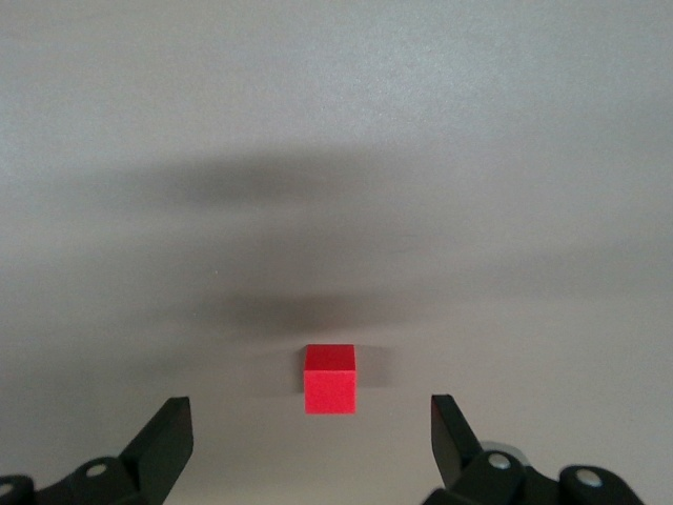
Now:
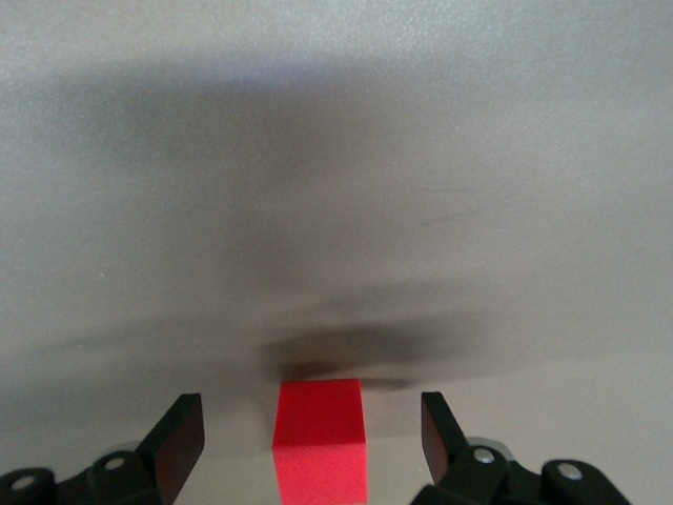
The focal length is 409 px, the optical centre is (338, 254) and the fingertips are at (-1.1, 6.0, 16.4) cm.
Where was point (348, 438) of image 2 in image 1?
[345, 368]
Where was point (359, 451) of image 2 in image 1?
[351, 376]
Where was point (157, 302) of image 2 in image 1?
[226, 288]
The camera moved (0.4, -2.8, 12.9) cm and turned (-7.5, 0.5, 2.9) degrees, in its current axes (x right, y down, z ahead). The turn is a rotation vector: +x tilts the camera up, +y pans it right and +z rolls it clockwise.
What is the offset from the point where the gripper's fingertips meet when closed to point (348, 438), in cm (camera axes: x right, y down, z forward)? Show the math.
Same point in image 1: (345, 368)
Lens distortion: small
With the camera's turn undone = (345, 368) rotated by (7.5, -0.5, -2.9) degrees = (346, 312)
Shift in y = 312 - 438 = -126 px
Pixels from centre = 312 - 254 = 58 px
Depth = (focal length * move down - pixels from centre * move ahead) / shift = (409 * (-2.8) - 58 * 12.9) / (-126) = (-1145.2 - 748.2) / (-126) = -1893.4 / (-126) = 15.0 cm
Right of the camera = (x - centre x) * depth / focal length = (348 - 338) * 15.0 / 409 = 0.4 cm
Down from the camera = (y - centre y) * depth / focal length = (438 - 254) * 15.0 / 409 = 6.7 cm
Offset = (right, down, depth) - fingertips = (0.4, 6.7, 15.0) - (-1.1, 6.0, 16.4) = (1.5, 0.7, -1.4) cm
Would the fingertips close on that exact spot? yes
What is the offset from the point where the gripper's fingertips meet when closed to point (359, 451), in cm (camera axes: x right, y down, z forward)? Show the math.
Same point in image 1: (351, 376)
Lens distortion: small
With the camera's turn undone = (351, 376) rotated by (7.5, -0.5, -2.9) degrees = (352, 319)
Shift in y = 319 - 451 = -132 px
Pixels from centre = 319 - 254 = 65 px
Depth = (focal length * move down - pixels from centre * move ahead) / shift = (409 * (-2.8) - 65 * 12.9) / (-132) = (-1145.2 - 838.5) / (-132) = -1983.7 / (-132) = 15.0 cm
Right of the camera = (x - centre x) * depth / focal length = (359 - 338) * 15.0 / 409 = 0.8 cm
Down from the camera = (y - centre y) * depth / focal length = (451 - 254) * 15.0 / 409 = 7.2 cm
Offset = (right, down, depth) - fingertips = (0.8, 7.2, 15.0) - (-1.1, 6.0, 16.4) = (1.9, 1.2, -1.4) cm
Would the fingertips close on that exact spot? maybe
